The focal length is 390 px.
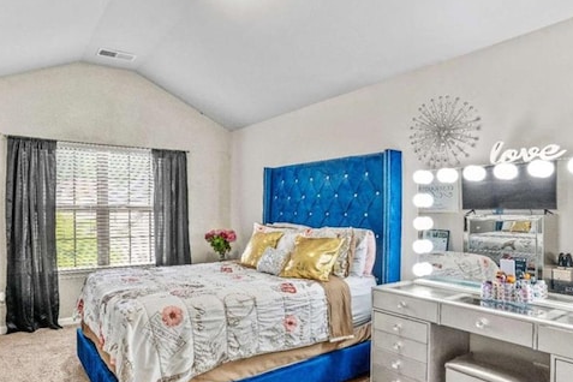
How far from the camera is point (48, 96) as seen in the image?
410cm

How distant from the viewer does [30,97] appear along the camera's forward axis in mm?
4012

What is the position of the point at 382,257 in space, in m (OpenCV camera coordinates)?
(0.78, 0.55, 3.25)

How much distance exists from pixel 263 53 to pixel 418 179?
1.71 m

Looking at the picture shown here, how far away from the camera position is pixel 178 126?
195 inches

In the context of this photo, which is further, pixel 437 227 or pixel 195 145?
pixel 195 145

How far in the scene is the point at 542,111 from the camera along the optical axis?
251cm

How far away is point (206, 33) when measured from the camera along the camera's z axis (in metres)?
3.46

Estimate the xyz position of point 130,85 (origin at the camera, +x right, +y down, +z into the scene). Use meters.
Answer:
(-1.87, -1.25, 4.63)

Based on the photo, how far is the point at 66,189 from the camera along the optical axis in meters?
4.20

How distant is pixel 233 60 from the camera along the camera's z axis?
12.3 ft

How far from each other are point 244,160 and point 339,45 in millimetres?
2368

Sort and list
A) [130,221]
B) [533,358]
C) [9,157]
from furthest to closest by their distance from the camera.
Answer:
1. [130,221]
2. [9,157]
3. [533,358]

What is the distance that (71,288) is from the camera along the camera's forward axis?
4.17 metres

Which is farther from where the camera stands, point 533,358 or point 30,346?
point 30,346

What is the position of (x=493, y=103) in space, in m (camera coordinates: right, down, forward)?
(1.36, -0.57, 2.73)

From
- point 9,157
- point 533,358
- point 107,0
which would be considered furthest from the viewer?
point 9,157

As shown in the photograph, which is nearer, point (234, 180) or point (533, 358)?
point (533, 358)

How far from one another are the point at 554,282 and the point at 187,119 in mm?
4138

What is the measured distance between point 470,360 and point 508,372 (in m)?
0.22

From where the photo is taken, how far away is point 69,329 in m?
3.95

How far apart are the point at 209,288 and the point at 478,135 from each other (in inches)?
82.7

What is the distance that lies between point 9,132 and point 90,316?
2.40 m
